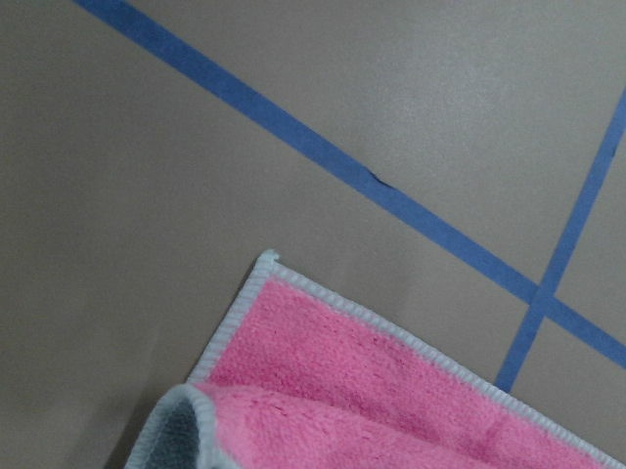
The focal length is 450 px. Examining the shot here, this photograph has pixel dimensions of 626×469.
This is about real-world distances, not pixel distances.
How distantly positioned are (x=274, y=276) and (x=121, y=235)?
0.056 meters

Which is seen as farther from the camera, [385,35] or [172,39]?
[385,35]

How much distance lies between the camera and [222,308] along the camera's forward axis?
0.555ft

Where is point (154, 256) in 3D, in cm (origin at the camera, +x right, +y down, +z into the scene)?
(-5.6, 0.7, 16.1)

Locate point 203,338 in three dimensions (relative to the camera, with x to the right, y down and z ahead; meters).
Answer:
(-0.040, 0.038, 0.167)

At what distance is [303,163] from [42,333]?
0.358ft

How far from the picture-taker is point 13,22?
14.7cm

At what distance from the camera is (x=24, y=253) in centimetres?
15.0

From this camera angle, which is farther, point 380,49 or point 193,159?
point 380,49

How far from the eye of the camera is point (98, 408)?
157 mm

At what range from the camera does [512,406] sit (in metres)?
0.205

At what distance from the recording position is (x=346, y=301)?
182 mm

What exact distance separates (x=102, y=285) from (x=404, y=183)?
12.2 cm

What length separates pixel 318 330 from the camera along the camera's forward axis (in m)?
0.178

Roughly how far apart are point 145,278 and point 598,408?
0.219m

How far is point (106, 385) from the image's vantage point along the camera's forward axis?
158 mm

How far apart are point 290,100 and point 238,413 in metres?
0.114

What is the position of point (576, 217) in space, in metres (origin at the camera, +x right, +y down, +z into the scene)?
(0.125, -0.009, 0.215)

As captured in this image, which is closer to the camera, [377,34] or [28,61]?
[28,61]

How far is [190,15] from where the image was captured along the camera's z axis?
16.3 centimetres

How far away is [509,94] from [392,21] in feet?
0.206
